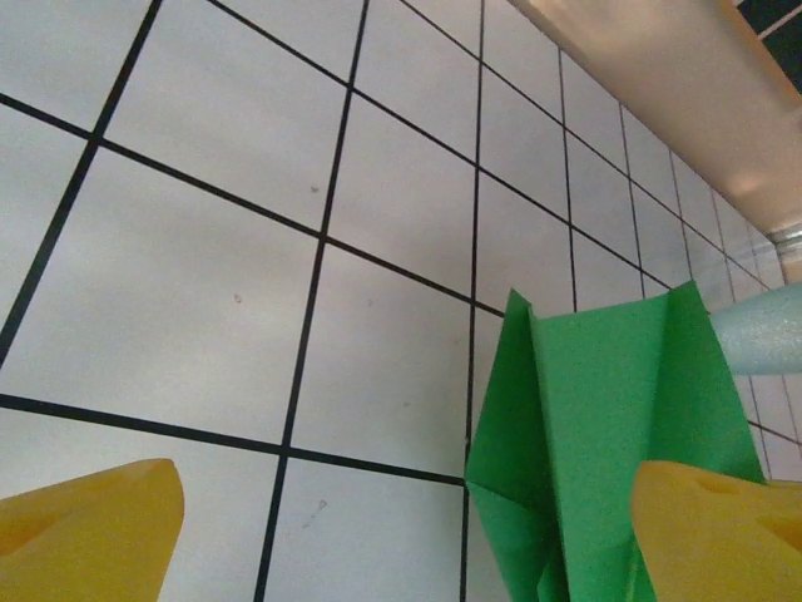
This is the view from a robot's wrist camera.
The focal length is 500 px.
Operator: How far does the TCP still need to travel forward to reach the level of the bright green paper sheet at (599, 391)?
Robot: About 9.0 cm, forward only.
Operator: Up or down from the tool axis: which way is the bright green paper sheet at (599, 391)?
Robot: Move the gripper down.
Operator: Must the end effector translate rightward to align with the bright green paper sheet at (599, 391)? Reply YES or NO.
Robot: YES.
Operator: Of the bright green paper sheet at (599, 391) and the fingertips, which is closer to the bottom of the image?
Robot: The fingertips are closer to the bottom edge than the bright green paper sheet at (599, 391).
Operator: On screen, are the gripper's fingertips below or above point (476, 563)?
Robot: In the image, the gripper's fingertips are above point (476, 563).
